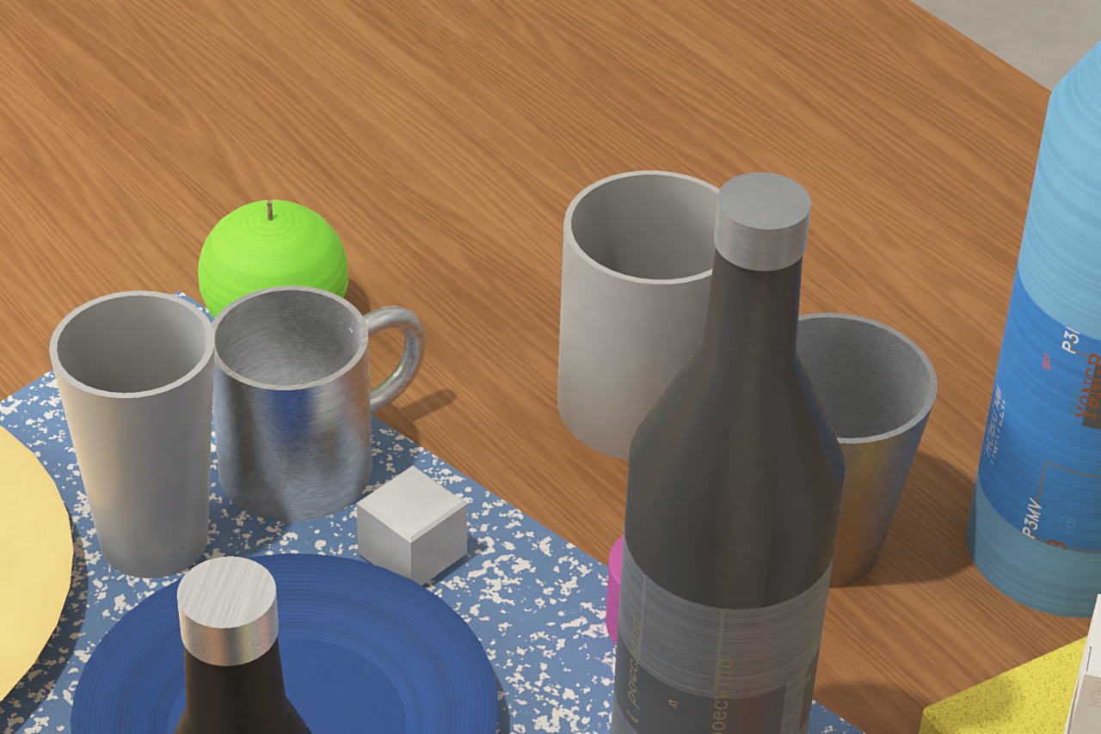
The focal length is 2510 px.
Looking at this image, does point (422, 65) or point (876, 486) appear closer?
point (876, 486)

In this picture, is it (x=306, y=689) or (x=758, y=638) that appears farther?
(x=306, y=689)

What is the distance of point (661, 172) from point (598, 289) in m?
0.077

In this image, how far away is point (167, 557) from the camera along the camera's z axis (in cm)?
107.8

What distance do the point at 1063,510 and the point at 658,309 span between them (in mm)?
192

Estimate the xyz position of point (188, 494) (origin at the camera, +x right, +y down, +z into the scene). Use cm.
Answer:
(-15.3, 5.4, 105.9)

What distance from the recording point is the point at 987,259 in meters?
1.267

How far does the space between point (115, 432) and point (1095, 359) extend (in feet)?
1.292

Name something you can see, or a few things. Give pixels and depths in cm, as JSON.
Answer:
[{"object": "bottle", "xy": [732, 500], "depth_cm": 84.9}, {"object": "block", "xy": [412, 526], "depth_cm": 106.6}]

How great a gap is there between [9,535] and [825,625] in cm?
35.4

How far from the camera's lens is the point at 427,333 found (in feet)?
3.981

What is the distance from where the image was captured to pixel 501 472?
3.746 ft

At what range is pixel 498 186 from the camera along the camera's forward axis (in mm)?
1302

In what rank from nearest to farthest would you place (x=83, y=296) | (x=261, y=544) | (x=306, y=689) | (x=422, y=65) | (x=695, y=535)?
1. (x=695, y=535)
2. (x=306, y=689)
3. (x=261, y=544)
4. (x=83, y=296)
5. (x=422, y=65)

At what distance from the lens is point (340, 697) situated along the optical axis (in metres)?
1.033

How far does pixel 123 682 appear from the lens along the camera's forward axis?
3.360 feet

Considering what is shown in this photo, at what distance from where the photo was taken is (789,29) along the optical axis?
4.656 feet

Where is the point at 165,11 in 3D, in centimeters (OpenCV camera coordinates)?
(-21.7, -20.1, 141.6)
